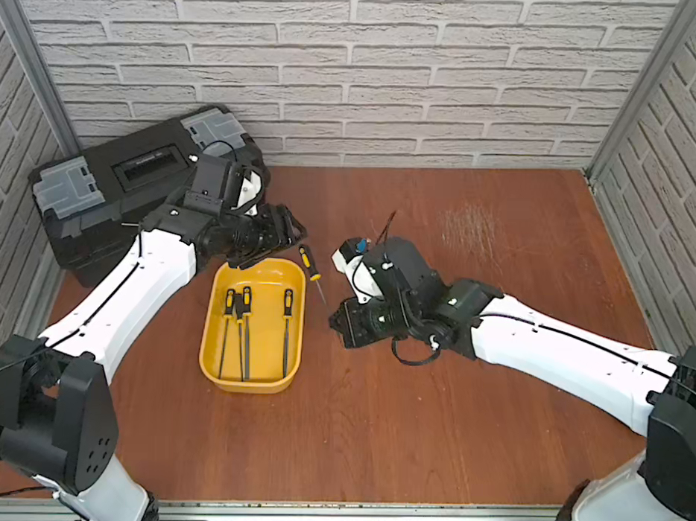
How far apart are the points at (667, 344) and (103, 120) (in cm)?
122.4
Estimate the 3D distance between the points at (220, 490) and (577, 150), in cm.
102.4
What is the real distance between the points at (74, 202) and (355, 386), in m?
0.575
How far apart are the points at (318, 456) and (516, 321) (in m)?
0.433
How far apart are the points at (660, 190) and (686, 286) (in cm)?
19.2
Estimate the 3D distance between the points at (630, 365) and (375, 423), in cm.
47.6
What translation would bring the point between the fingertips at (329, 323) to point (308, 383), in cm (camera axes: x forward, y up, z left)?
8.4, -11.8, 3.4
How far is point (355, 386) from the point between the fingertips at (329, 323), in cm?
15.7
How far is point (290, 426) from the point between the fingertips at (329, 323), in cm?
19.0
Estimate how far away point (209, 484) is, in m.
0.817
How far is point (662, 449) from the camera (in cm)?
44.5
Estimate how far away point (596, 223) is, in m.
1.148
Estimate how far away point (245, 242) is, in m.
0.736
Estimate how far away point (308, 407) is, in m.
0.888
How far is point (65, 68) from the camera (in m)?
1.074
